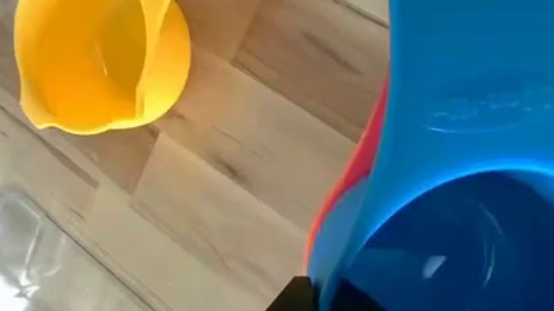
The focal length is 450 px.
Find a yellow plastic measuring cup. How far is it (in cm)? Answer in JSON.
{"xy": [101, 28], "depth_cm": 21.3}
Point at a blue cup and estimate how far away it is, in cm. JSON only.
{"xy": [485, 235], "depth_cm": 12.2}
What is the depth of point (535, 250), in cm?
11.6
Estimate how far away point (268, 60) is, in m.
0.188
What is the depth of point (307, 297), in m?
0.092
